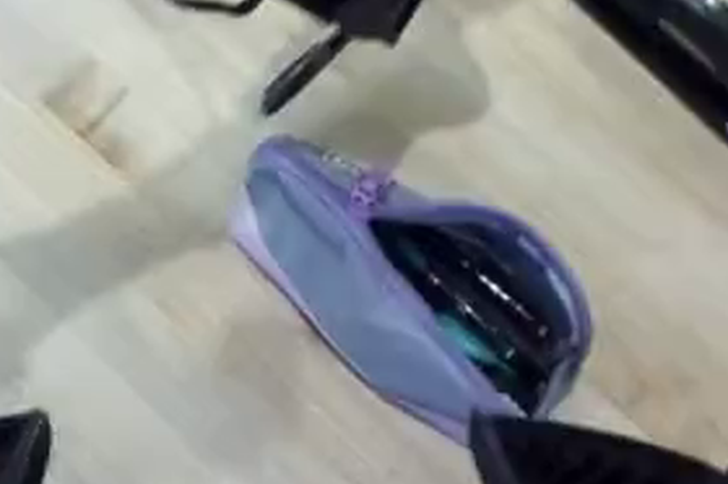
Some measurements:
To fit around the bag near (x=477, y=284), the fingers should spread 10.5 cm.
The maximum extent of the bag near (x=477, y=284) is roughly 20.9 cm.
